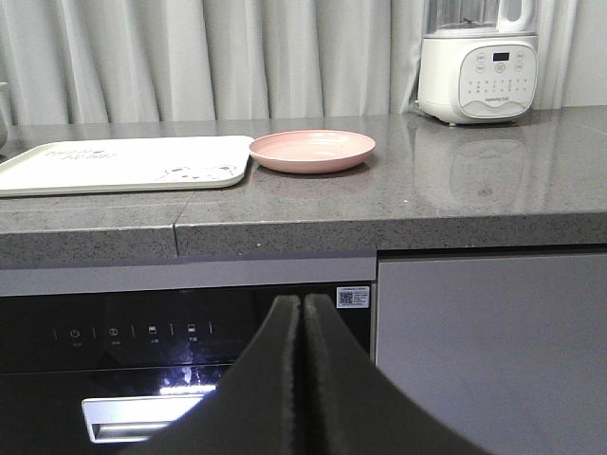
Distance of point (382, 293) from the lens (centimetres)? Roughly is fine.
56
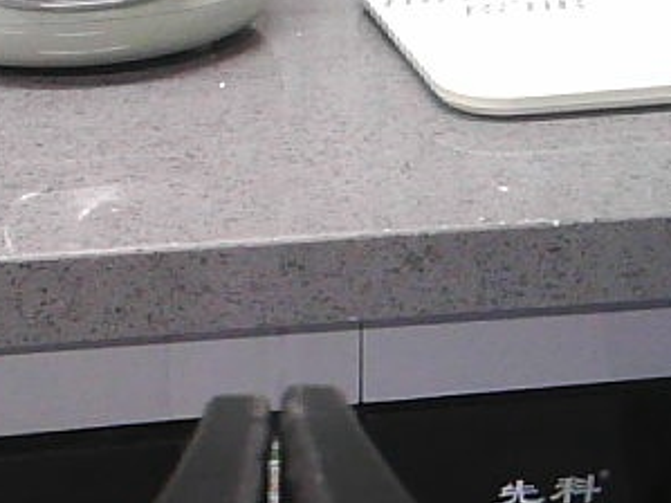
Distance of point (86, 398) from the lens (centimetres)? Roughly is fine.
46
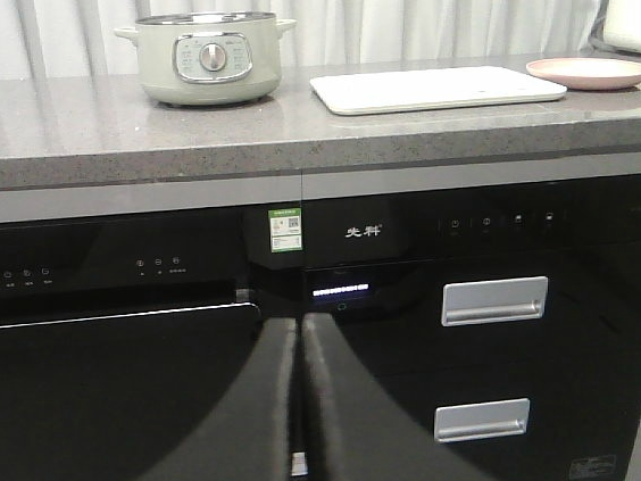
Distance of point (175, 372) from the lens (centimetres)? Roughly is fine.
84
